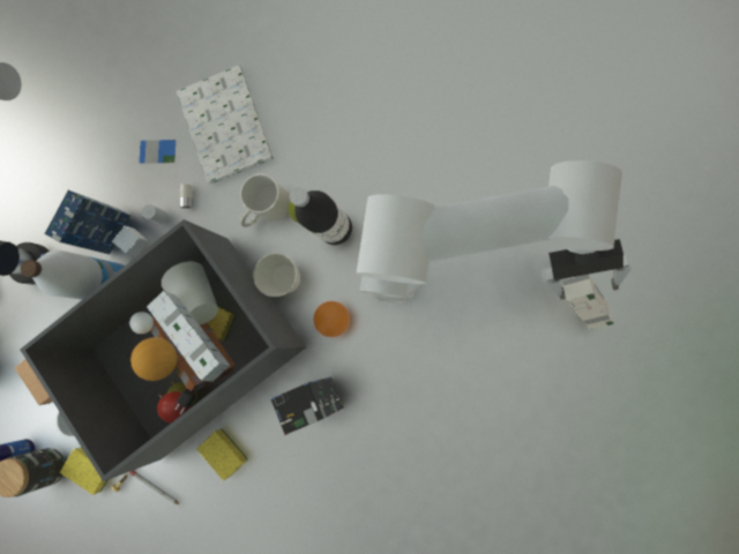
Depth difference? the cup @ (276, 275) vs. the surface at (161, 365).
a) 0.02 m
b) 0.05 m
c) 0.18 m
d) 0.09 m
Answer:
c) 0.18 m
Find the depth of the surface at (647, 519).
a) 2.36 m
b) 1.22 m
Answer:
b) 1.22 m
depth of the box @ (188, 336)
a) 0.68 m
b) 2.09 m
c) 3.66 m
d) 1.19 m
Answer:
d) 1.19 m
